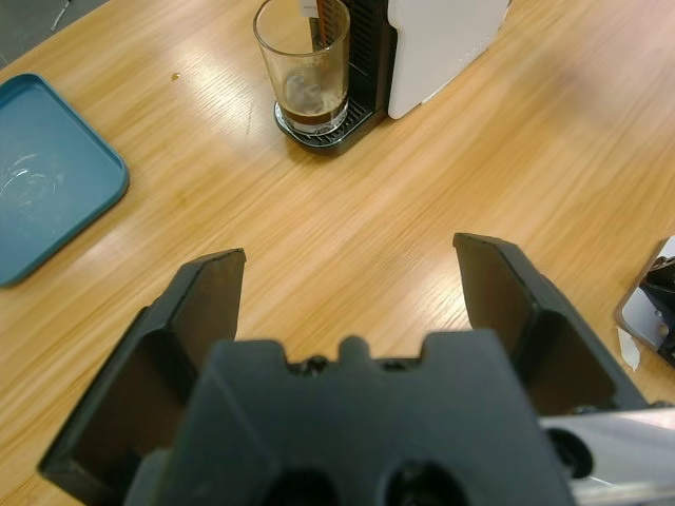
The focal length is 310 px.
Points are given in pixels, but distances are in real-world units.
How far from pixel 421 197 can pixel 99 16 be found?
1.576 ft

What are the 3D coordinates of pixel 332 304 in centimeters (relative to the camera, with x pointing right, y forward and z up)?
(-1.0, 27.3, -2.7)

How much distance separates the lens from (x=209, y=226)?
297 millimetres

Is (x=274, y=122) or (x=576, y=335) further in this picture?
(x=274, y=122)

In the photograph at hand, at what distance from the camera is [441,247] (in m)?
0.29

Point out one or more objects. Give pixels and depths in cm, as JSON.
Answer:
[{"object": "coffee", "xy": [313, 109], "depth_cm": 26.6}]

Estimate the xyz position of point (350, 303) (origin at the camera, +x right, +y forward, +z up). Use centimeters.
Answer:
(0.5, 27.3, -2.6)

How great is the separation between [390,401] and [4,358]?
372 millimetres

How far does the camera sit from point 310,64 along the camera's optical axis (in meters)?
0.23

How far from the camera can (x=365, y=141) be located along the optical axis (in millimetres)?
325

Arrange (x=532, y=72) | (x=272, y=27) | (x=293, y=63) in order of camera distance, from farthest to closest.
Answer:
(x=532, y=72) > (x=272, y=27) > (x=293, y=63)

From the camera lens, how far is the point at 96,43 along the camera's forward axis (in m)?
0.37

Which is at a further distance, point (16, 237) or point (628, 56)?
point (628, 56)

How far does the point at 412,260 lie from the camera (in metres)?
0.28

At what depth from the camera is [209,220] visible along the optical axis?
29.8 cm

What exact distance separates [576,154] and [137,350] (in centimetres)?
40.0

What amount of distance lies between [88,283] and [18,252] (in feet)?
0.28

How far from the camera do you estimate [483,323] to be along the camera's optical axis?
0.339ft
